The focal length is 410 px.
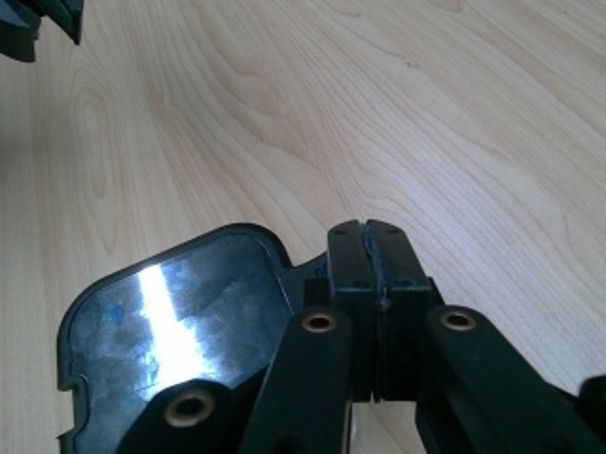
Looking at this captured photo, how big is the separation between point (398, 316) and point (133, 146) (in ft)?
0.89

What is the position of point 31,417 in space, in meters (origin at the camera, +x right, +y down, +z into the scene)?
(-0.134, 0.095, 0.211)

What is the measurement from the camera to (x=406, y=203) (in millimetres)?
230

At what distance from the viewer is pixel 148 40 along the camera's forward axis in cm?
36.6

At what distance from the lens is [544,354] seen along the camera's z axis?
17.5 centimetres

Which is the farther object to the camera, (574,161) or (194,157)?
(194,157)

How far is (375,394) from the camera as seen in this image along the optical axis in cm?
8.1

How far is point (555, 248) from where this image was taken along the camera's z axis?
0.20 metres

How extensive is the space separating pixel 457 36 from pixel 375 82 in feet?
0.24

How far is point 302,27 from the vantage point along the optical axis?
333 millimetres

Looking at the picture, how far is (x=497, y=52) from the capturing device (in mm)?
276

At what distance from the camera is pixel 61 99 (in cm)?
34.6

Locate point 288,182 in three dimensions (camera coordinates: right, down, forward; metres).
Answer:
(-0.008, -0.027, 0.254)

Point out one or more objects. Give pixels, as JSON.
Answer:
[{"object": "lid", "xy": [171, 320]}]

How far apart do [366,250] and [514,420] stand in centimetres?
5.1

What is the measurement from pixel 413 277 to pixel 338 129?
202 millimetres

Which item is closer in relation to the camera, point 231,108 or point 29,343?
point 29,343

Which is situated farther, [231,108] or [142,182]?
[231,108]
